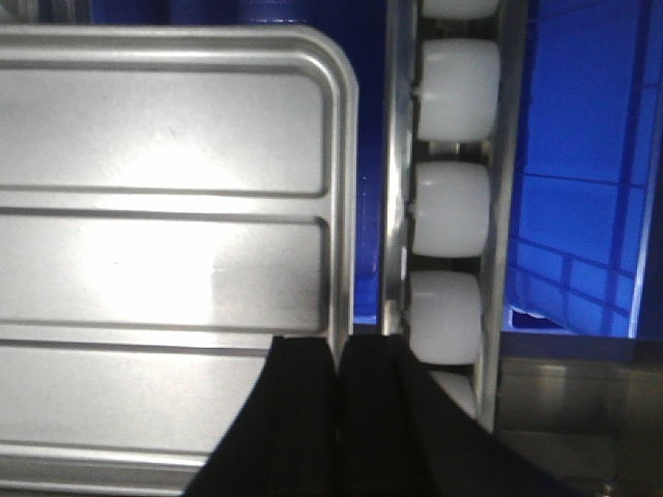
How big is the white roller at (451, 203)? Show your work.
Real span: about 3.1 cm
Opposite edges: (450, 257), (453, 162)
Span in pixels = sqrt((453 - 450)^2 + (257 - 162)^2) = 95 px
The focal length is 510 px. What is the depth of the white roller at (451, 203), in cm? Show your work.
Depth = focal length * real span / span in pixels = 510 * 3.1 / 95 = 16.6 cm
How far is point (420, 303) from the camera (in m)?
0.17
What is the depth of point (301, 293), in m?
0.17
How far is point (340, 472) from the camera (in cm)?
7.2
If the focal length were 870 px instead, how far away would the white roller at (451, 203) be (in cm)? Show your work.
Depth = focal length * real span / span in pixels = 870 * 3.1 / 95 = 28.4 cm
